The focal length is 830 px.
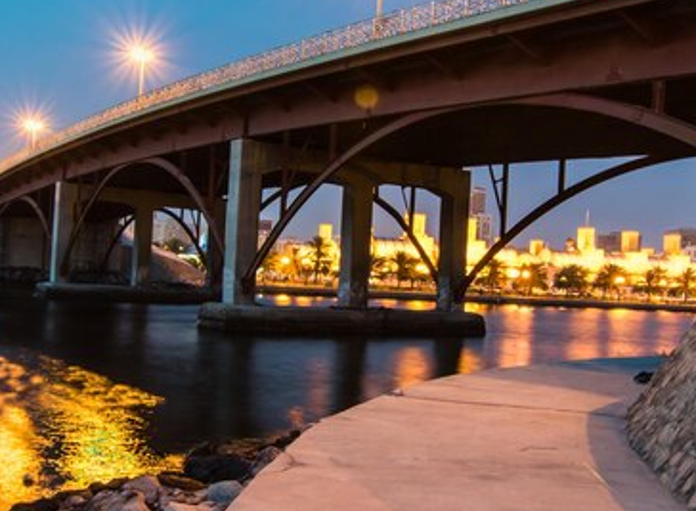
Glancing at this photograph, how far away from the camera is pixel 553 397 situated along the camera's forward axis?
11312 mm

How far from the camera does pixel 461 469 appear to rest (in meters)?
6.93

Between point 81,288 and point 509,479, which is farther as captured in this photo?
point 81,288

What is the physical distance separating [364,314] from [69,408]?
79.5ft

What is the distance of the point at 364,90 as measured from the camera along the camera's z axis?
107 feet

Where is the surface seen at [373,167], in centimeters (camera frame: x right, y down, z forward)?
(146, -482, 4548)

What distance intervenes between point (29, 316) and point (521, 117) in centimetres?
3165

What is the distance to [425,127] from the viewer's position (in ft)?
122

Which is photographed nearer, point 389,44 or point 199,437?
point 199,437

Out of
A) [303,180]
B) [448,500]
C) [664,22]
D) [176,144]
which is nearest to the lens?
[448,500]

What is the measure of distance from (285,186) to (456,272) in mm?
11669

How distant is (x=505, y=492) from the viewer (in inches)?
246

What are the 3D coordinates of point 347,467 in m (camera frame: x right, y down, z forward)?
(0.00, 1.77, 6.93)

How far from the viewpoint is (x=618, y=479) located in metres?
6.70

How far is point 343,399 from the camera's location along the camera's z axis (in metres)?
22.7

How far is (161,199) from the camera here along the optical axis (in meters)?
79.3

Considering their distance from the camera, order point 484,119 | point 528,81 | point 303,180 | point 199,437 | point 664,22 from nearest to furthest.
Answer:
point 199,437 → point 664,22 → point 528,81 → point 484,119 → point 303,180

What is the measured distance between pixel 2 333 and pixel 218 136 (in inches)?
559

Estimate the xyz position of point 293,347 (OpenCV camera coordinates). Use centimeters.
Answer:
(-229, 394, 3592)

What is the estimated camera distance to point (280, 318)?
135 feet

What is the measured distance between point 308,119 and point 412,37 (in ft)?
35.8

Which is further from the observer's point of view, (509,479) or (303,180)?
(303,180)

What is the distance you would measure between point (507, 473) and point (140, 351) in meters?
28.7
